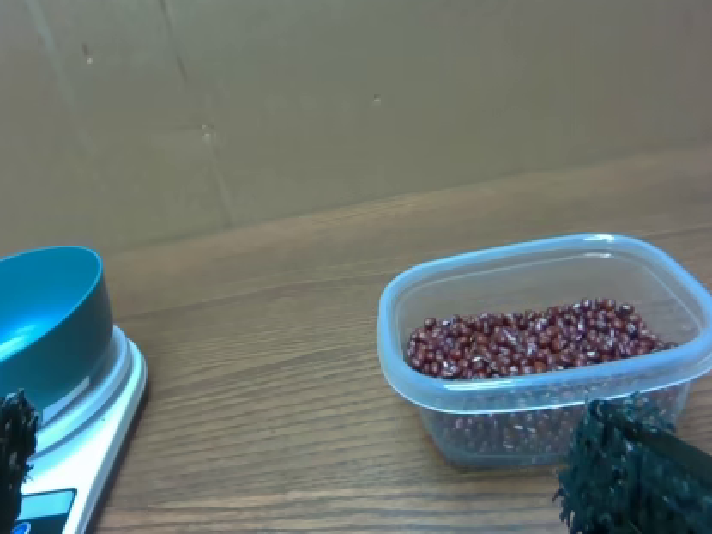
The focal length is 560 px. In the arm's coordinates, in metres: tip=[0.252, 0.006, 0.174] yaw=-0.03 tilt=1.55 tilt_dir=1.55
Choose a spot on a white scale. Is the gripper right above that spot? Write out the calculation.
White scale: pixel (90, 419)
Going straight down, the gripper lands: below the image
Gap right in the image: about -0.183 m
Gap up in the image: about 0.196 m
Image right, in the arm's axes = (cos(yaw), sin(yaw)) = (cos(-0.03), sin(-0.03)) = (1.000, -0.030)
Image up, in the arm's axes = (-sin(yaw), cos(yaw)) = (0.030, 1.000)
Move = gap right * image right + gap up * image up = -0.183 * (1.000, -0.030) + 0.196 * (0.030, 1.000) = (-0.177, 0.201) m
Target = tip + move = (0.252, 0.006) + (-0.177, 0.201) = (0.075, 0.207) m
Distance to move = sqrt((-0.177)^2 + 0.201^2) = 0.268 m
Lined up (within 0.02 m)? 0.268 >= 0.02, so no
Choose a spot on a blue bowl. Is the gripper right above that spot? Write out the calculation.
Blue bowl: pixel (0, 333)
Going straight down, the gripper lands: below the image
Gap right in the image: about -0.280 m
Gap up in the image: about 0.280 m
Image right, in the arm's axes = (cos(yaw), sin(yaw)) = (cos(-0.03), sin(-0.03)) = (1.000, -0.030)
Image up, in the arm's axes = (-sin(yaw), cos(yaw)) = (0.030, 1.000)
Move = gap right * image right + gap up * image up = -0.280 * (1.000, -0.030) + 0.280 * (0.030, 1.000) = (-0.272, 0.288) m
Target = tip + move = (0.252, 0.006) + (-0.272, 0.288) = (-0.020, 0.294) m
Distance to move = sqrt((-0.272)^2 + 0.288^2) = 0.396 m
Lined up (within 0.02 m)? 0.396 >= 0.02, so no
